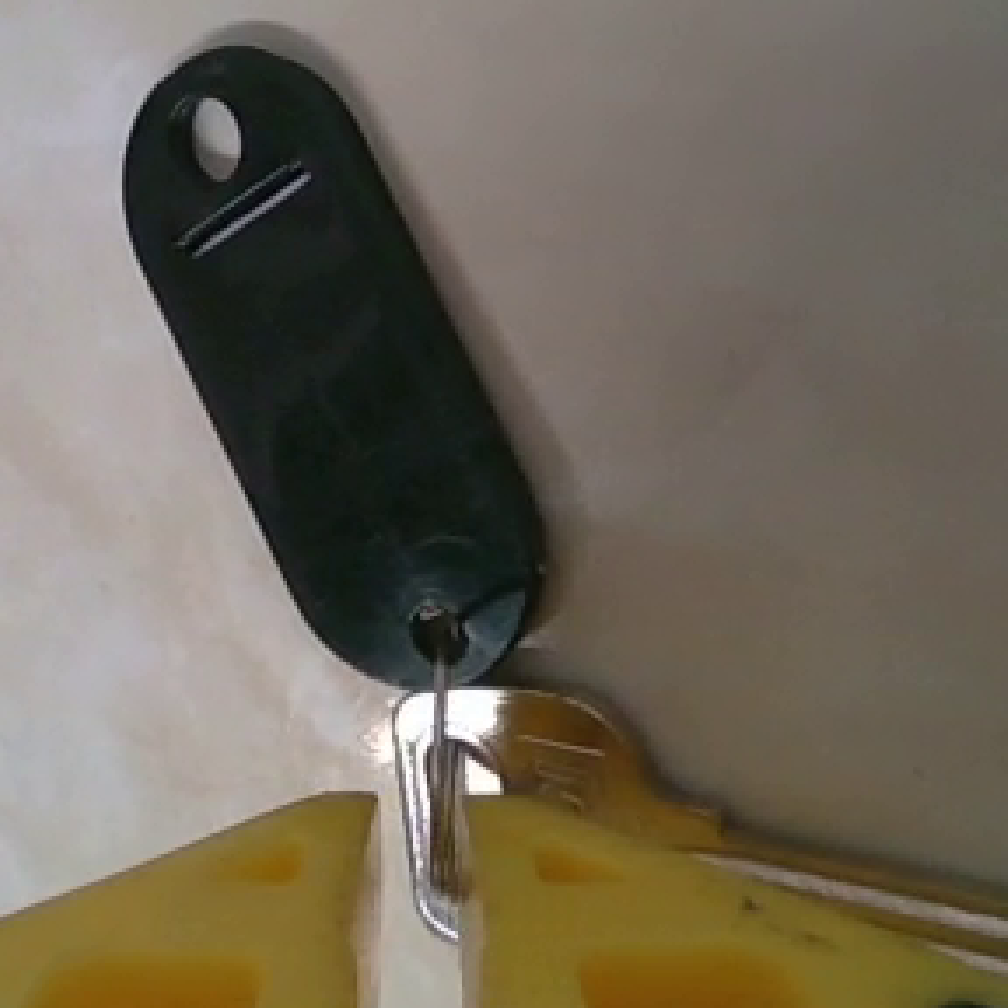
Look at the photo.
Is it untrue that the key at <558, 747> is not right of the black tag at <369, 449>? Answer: Yes.
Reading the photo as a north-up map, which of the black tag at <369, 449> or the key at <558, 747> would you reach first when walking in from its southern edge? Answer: The key.
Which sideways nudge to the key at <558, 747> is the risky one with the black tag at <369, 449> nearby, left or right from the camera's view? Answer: Left.
